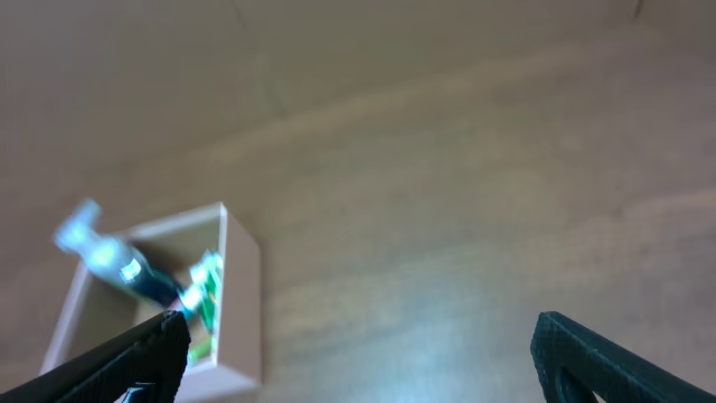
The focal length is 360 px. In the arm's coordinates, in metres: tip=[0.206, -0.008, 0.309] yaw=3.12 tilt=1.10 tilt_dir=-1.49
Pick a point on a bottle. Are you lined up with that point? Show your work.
Bottle: pixel (113, 259)
Spot straight below the gripper: below the image
Error right in the image ≈ -0.324 m
Error up in the image ≈ 0.166 m
Image right, in the arm's axes = (cos(yaw), sin(yaw)) = (cos(3.12), sin(3.12)) = (-1.000, 0.022)
Image up, in the arm's axes = (-sin(yaw), cos(yaw)) = (-0.022, -1.000)
Move = error right × image right + error up × image up = -0.324 × (-1.000, 0.022) + 0.166 × (-0.022, -1.000) = (0.320, -0.173) m
Target = tip + move = (0.206, -0.008) + (0.320, -0.173) = (0.526, -0.181) m
Length of the move = √(0.320² + (-0.173)²) = 0.364 m
Lined up (within 0.02 m)? 0.364 ≥ 0.02, so no
